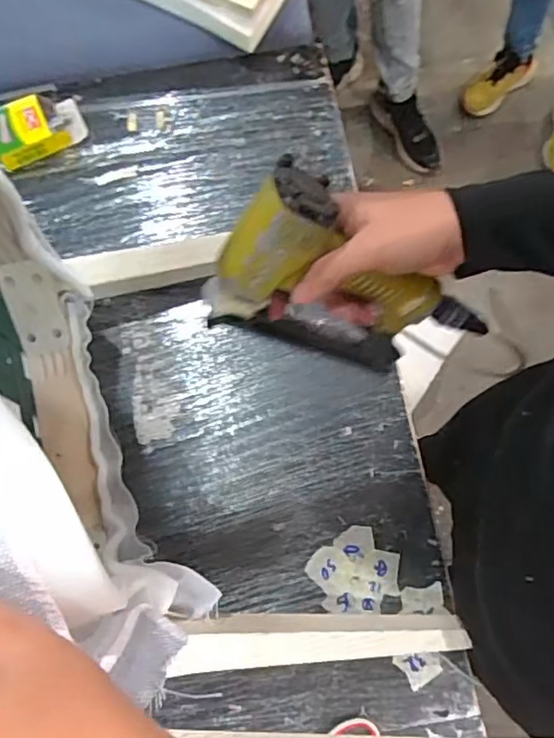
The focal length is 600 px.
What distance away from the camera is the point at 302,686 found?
2.115 feet

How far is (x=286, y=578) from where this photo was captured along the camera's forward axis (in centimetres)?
68.3

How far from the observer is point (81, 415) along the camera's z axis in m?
0.726

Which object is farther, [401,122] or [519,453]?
[401,122]

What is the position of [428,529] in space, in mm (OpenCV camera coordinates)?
(178, 190, 697)

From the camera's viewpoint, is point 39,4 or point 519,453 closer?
point 519,453

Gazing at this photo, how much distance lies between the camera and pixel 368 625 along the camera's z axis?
2.025 ft

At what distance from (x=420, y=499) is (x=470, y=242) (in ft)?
1.210

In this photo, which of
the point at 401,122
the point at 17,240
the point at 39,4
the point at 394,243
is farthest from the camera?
the point at 401,122

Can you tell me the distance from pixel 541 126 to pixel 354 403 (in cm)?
155.4

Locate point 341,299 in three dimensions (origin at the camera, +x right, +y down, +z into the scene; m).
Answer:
(0.049, -0.051, 0.465)

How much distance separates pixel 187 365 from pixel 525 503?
47.5 cm

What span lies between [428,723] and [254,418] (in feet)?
1.295

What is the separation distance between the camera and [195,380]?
772 mm

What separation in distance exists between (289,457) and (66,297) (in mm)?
331

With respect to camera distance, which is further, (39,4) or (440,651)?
(39,4)

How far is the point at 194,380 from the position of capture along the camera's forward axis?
30.39 inches

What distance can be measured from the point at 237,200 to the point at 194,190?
0.063 m

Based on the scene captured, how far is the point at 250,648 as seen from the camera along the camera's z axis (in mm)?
589

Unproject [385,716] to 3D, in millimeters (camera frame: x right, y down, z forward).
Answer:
(118, 380, 630)

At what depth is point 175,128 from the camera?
0.904 metres

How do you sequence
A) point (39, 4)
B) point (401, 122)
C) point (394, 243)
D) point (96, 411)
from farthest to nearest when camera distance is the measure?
point (401, 122)
point (39, 4)
point (96, 411)
point (394, 243)

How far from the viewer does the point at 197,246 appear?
76.8cm
